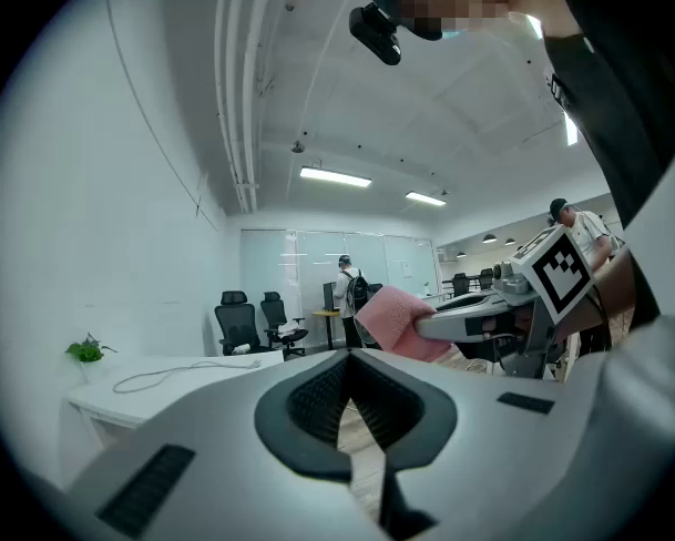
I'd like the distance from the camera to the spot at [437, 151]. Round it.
approximately 2.78 m

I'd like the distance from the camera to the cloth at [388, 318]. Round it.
approximately 0.19 m

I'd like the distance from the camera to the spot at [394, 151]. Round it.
approximately 2.89 m

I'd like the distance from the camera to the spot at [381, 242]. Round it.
approximately 4.08 m

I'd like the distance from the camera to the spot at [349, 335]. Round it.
approximately 2.34 m

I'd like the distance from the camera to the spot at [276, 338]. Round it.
approximately 2.39 m

